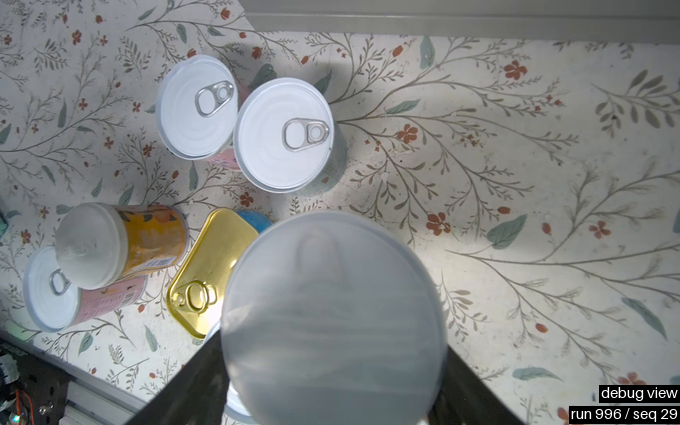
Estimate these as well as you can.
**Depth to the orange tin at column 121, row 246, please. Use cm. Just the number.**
18.8

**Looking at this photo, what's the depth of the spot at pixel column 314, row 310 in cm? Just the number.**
7.8

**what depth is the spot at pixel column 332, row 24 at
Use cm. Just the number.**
21.2

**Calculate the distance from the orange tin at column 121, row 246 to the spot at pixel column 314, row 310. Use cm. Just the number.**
19.2

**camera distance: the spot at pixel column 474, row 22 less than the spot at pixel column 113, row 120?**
Yes.

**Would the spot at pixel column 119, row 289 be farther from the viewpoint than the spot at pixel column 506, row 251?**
Yes.

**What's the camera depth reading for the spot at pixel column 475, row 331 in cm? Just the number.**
19.2

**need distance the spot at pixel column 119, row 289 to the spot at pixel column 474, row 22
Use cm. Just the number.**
38.9

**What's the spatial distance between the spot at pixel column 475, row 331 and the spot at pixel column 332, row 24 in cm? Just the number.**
27.1

